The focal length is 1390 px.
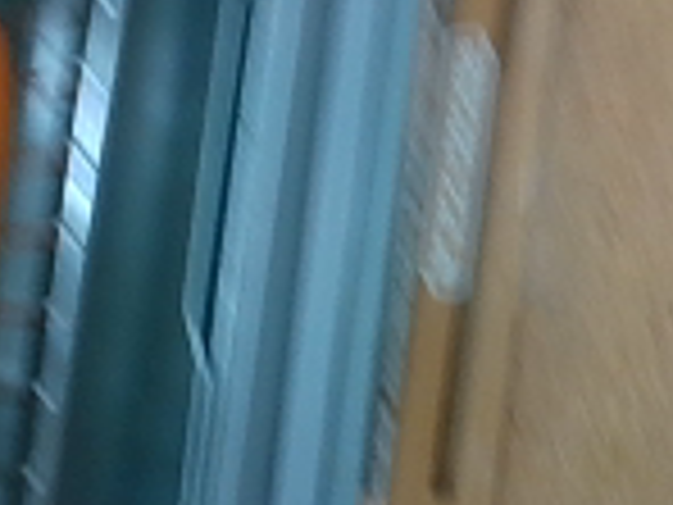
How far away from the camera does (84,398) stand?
38.5 cm

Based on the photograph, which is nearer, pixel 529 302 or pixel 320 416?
pixel 320 416

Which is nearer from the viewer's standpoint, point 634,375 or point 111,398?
point 634,375

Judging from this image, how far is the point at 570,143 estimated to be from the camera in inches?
14.62

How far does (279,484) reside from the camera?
32.4 cm

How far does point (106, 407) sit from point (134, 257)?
4.2 cm

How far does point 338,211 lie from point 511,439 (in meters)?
0.083

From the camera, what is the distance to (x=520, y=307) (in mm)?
374

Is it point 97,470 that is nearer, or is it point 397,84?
point 397,84

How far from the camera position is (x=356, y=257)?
32.6 centimetres

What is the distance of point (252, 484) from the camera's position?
0.324 meters

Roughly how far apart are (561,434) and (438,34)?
4.17 inches

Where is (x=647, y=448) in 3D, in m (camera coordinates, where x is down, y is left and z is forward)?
(0.047, -0.075, 0.333)

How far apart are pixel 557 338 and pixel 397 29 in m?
0.091

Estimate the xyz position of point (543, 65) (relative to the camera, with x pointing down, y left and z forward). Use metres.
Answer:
(-0.051, -0.056, 0.380)

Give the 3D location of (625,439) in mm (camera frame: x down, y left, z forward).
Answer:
(46, -71, 339)

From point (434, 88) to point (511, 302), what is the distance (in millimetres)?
70

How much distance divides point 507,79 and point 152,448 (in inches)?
5.33

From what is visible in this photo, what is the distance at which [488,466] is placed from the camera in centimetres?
36.6

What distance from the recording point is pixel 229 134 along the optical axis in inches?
13.65

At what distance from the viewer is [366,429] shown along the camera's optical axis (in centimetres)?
31.6
